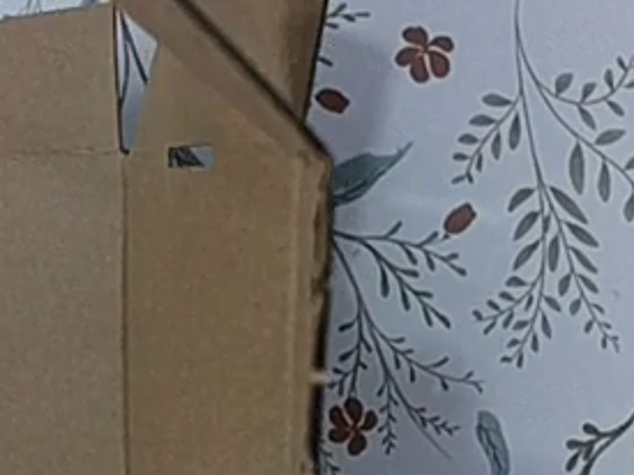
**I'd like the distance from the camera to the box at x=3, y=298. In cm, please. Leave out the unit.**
22.3

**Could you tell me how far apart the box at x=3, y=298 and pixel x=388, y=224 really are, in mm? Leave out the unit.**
116

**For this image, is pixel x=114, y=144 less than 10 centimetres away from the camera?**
no

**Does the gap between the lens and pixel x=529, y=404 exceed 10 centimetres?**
yes

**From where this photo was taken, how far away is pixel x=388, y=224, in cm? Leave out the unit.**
21.3

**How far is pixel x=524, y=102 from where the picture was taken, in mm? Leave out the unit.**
208

